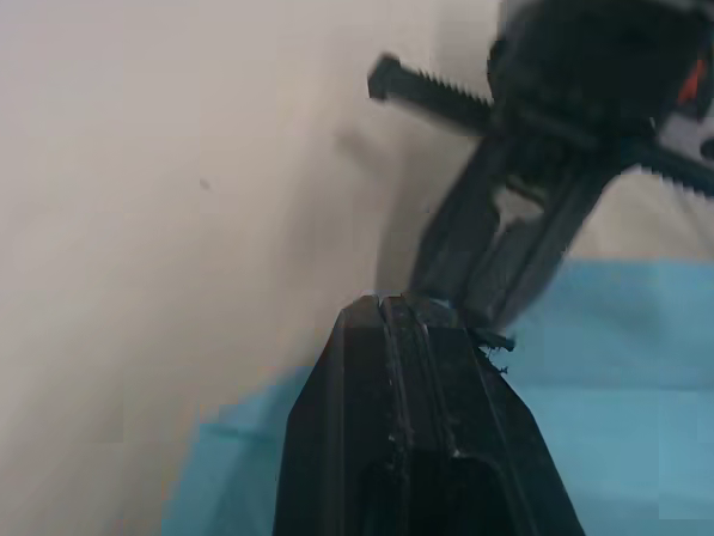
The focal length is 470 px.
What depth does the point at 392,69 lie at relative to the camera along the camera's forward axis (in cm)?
13.5

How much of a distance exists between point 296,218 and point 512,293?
0.083 metres

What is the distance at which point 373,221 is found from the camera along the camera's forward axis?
165 millimetres

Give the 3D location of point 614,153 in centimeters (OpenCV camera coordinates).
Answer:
(5.9, -2.6, 10.7)

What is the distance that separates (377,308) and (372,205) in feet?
0.306

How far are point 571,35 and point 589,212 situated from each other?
0.040 m

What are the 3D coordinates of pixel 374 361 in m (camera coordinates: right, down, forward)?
(0.003, 0.013, 0.066)

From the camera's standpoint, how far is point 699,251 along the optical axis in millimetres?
172

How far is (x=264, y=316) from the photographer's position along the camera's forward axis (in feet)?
0.450

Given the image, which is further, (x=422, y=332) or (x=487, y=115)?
(x=487, y=115)

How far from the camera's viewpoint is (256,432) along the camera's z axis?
110 millimetres

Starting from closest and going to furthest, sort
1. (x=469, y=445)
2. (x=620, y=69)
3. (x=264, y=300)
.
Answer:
(x=469, y=445), (x=620, y=69), (x=264, y=300)

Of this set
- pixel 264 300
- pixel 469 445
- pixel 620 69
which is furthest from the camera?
pixel 264 300

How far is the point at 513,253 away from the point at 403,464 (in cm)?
6.5

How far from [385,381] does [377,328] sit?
1.2cm

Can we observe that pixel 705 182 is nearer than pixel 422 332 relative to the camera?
No

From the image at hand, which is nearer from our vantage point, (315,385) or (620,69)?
(315,385)

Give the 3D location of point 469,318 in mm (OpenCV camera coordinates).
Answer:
(24, 11, 102)

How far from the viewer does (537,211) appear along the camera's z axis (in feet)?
0.364

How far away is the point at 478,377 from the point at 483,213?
0.053m

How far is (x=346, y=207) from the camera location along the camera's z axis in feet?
0.549

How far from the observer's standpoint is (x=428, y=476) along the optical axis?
2.15 inches

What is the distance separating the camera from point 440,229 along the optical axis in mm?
110
